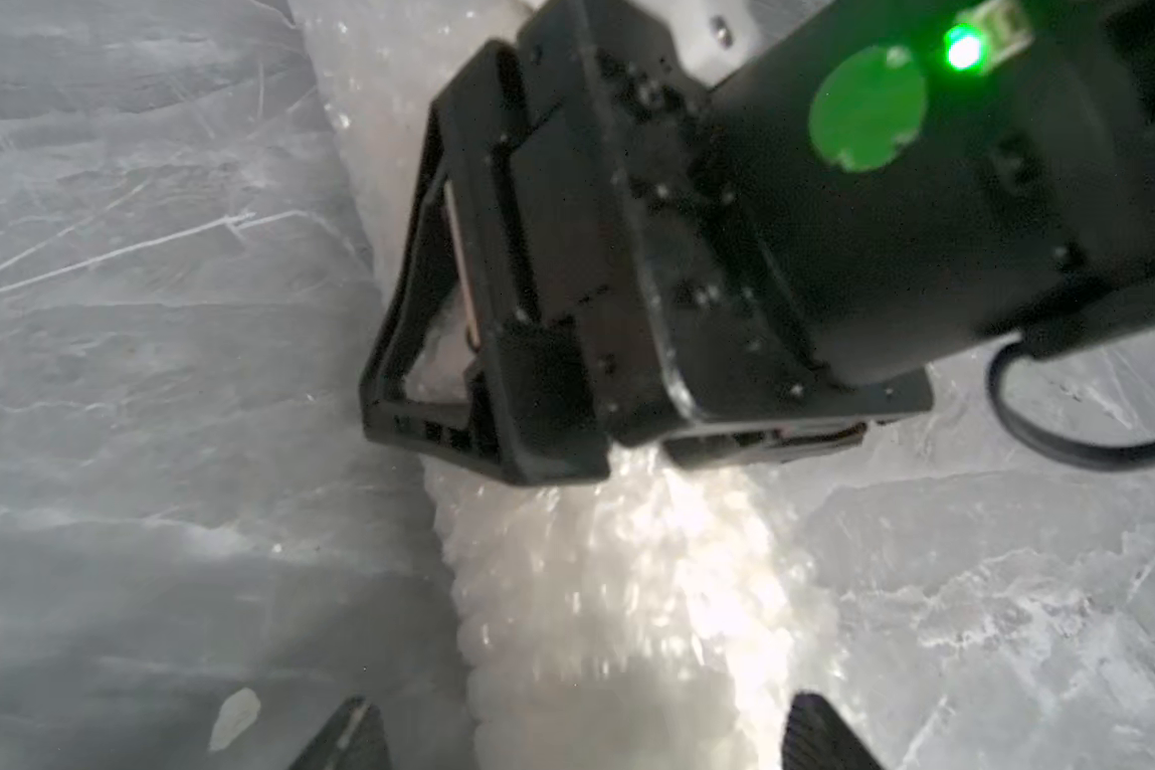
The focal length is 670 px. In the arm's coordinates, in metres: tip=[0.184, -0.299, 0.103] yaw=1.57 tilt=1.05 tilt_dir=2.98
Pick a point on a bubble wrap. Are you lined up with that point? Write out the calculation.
Bubble wrap: pixel (604, 595)
Spot straight below the gripper: (506, 756)
Gap right in the picture ≈ 0.007 m
Gap up in the picture ≈ 0.022 m
Picture right, in the arm's axes = (cos(yaw), sin(yaw)) = (cos(1.57), sin(1.57)) = (0.001, 1.000)
Picture up, in the arm's axes = (-sin(yaw), cos(yaw)) = (-1.000, 0.001)
Move = gap right × picture right + gap up × picture up = 0.007 × (0.001, 1.000) + 0.022 × (-1.000, 0.001) = (-0.022, 0.007) m
Target = tip + move = (0.184, -0.299) + (-0.022, 0.007) = (0.162, -0.292) m
Distance to move = √((-0.022)² + 0.007²) = 0.023 m
Lined up (within 0.02 m)? 0.023 ≥ 0.02, so no
